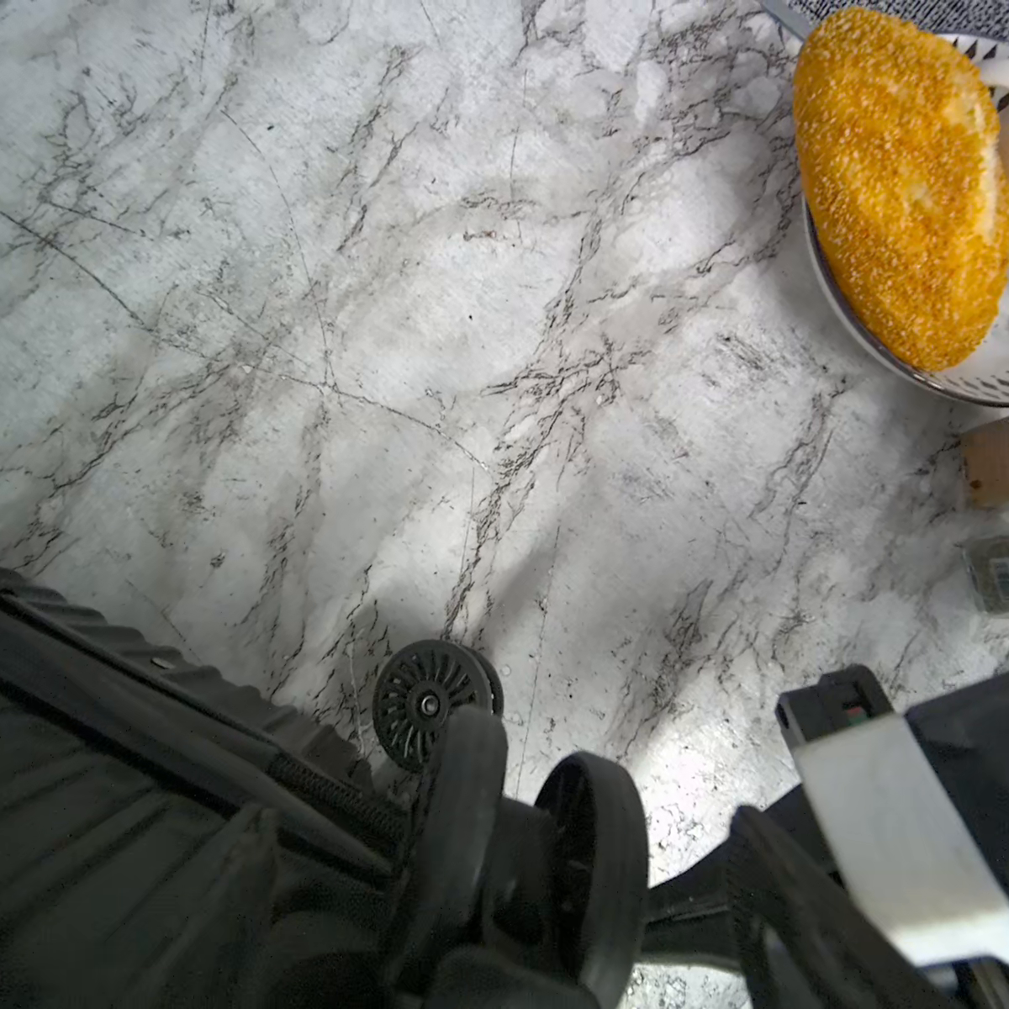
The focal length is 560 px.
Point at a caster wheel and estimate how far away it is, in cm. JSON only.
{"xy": [456, 796], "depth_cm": 8.8}
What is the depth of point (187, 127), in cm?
28.5
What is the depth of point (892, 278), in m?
0.28
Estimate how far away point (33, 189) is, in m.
0.27
